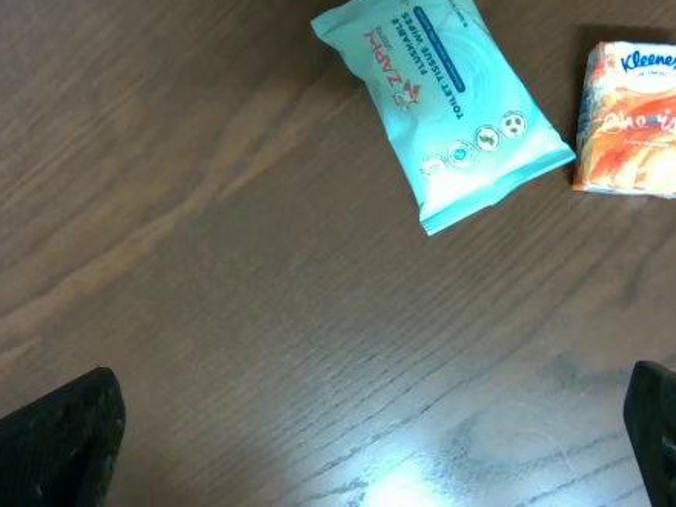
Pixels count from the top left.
If the robot finishes with the teal wipes pack seen at <473, 139> and moves on to the packet seen at <649, 79>, is its sideways motion in the image to the right or left? Right.
If a vertical line through the gripper splits the frame and I delete the piece holding the teal wipes pack seen at <473, 139>, is it the left or right piece that gets deleted? Right.
